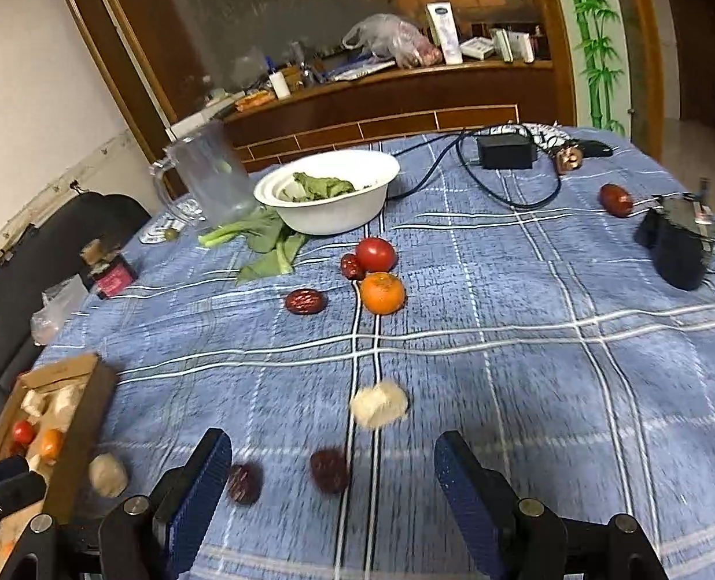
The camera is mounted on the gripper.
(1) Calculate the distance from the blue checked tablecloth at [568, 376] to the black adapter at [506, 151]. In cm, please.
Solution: About 30.5 cm.
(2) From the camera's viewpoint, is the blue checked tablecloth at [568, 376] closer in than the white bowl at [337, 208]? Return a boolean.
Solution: True
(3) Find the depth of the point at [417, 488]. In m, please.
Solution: About 0.160 m.
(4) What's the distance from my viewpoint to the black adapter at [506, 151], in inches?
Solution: The black adapter at [506, 151] sits about 15.2 in away.
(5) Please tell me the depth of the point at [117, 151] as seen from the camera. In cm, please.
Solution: Maybe 128.1 cm.
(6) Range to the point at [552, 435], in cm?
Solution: Roughly 16.0 cm.
